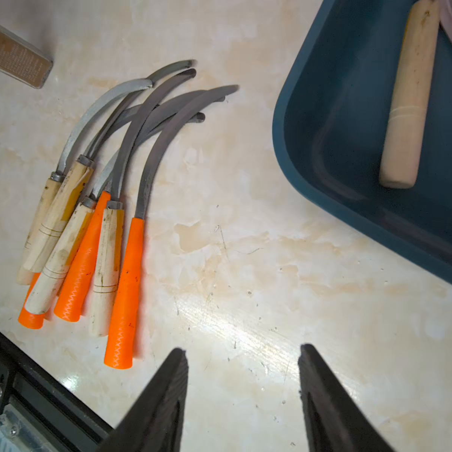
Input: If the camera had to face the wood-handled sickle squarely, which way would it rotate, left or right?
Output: Right
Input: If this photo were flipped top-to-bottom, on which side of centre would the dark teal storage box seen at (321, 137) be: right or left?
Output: Right
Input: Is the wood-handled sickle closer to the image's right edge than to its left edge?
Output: Yes
